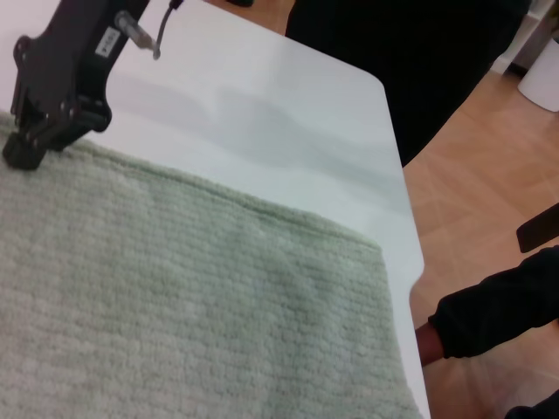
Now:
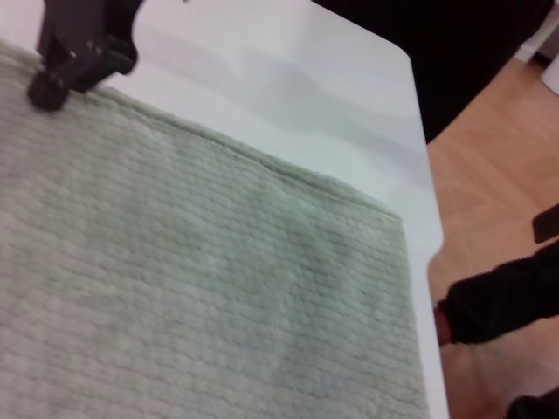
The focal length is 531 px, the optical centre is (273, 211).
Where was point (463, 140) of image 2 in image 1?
[445, 153]
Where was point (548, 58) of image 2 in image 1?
[524, 69]
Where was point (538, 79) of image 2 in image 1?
[516, 90]
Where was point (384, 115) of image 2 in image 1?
[359, 143]
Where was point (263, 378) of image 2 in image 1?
out of view
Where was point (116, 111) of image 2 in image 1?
[91, 162]
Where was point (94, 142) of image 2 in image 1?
[68, 195]
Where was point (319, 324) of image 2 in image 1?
[301, 364]
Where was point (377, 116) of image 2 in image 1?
[353, 145]
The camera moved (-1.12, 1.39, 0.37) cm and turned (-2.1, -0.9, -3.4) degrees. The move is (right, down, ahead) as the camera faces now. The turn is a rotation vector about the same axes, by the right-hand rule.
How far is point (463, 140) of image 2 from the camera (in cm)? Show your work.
Match in image 1: (445, 153)
Lens distortion: small
Corrected for the turn = (445, 153) rotated by (2.1, 0.9, 3.4) degrees = (459, 144)
Parallax in x = 459 − 463 = -4 px, too small to triangulate
Depth ≈ 207.4 cm
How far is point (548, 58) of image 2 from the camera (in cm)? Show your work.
Match in image 1: (524, 69)
Lens distortion: small
Corrected for the turn = (524, 69) rotated by (2.1, 0.9, 3.4) degrees = (546, 62)
Parallax in y = 62 − 58 = 4 px, too small to triangulate
Depth ≈ 297.5 cm
